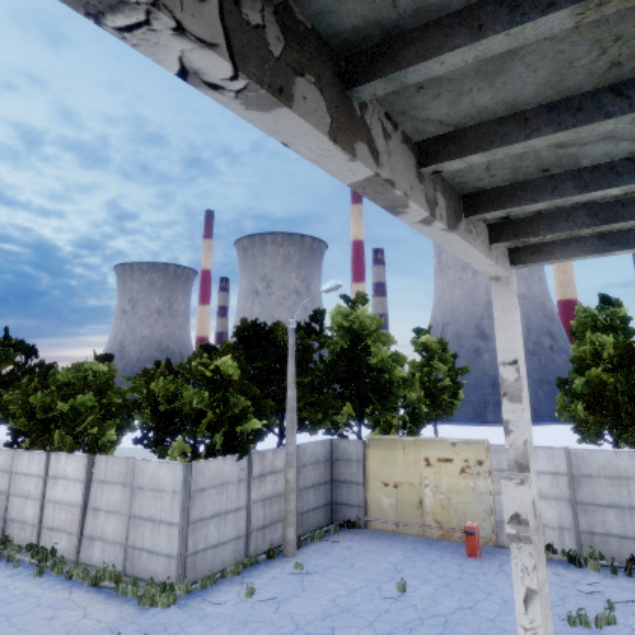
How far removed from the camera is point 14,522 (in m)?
22.7

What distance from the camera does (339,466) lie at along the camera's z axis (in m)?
23.6

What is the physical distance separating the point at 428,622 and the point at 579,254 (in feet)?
37.5

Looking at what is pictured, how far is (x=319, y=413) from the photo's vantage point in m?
22.9

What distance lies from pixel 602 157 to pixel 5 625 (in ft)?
59.9

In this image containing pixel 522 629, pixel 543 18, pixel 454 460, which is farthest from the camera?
pixel 454 460

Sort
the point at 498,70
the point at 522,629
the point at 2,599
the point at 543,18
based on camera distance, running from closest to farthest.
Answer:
the point at 543,18
the point at 498,70
the point at 522,629
the point at 2,599

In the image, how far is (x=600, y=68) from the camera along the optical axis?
3.24m

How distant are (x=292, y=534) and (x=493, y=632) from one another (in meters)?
8.48

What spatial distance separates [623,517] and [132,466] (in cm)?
1755

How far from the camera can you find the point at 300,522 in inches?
855

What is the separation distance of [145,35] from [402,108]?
2.32 meters

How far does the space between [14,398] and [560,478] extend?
2499cm

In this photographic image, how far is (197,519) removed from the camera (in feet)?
57.0

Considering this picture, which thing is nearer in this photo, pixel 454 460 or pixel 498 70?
pixel 498 70

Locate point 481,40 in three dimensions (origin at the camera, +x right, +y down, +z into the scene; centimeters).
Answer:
(101, -170, 272)

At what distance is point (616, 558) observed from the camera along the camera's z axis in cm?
1679

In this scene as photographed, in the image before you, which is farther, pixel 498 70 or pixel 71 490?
pixel 71 490

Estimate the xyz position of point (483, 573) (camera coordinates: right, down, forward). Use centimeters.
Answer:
(559, 840, 1666)

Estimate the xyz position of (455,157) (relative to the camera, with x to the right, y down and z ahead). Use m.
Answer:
(1.24, -1.43, 4.09)

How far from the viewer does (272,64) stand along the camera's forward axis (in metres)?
2.62

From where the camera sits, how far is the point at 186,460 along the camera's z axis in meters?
20.8

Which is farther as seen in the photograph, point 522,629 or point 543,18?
point 522,629
